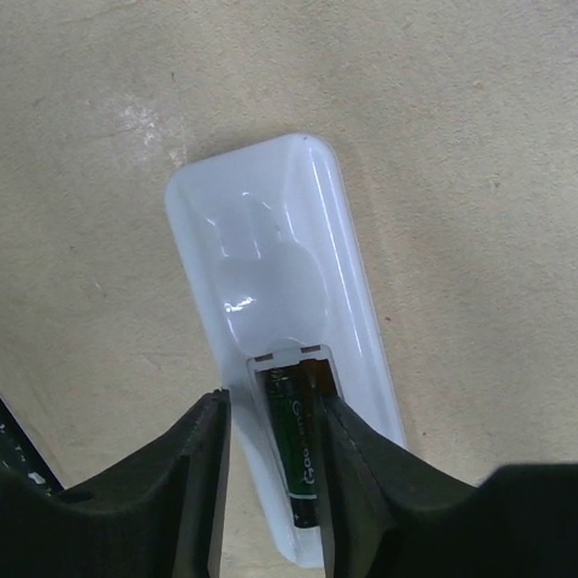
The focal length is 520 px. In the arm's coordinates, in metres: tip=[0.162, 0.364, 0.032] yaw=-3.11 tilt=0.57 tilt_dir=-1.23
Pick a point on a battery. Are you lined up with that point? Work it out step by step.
Battery: at (288, 388)
Going straight down, the gripper lands at: (271, 388)
Offset right in the image ≈ 0.005 m
Offset up in the image ≈ 0.002 m
Image right, in the arm's axes = (cos(yaw), sin(yaw)) = (cos(-3.11), sin(-3.11)) = (-1.000, -0.032)
Image up, in the arm's axes = (-sin(yaw), cos(yaw)) = (0.032, -1.000)
Move = offset right × image right + offset up × image up = 0.005 × (-1.000, -0.032) + 0.002 × (0.032, -1.000) = (-0.005, -0.002) m
Goal = tip + move = (0.162, 0.364) + (-0.005, -0.002) = (0.157, 0.362) m
Distance to move = √((-0.005)² + (-0.002)²) = 0.005 m
Lined up (within 0.02 m)? 0.005 < 0.02, so yes
